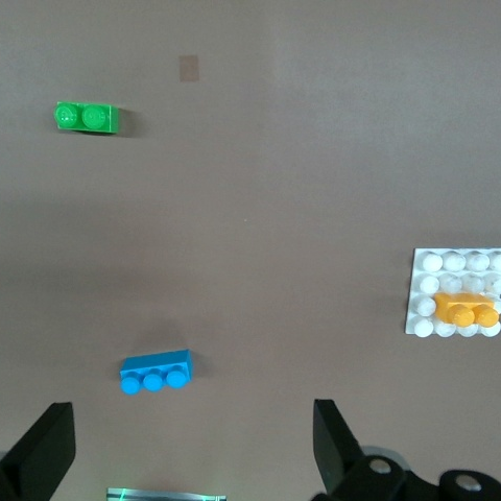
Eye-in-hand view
camera-to-small orange-yellow two-stud plastic block distance = 540 mm
the small orange-yellow two-stud plastic block physical width = 45 mm
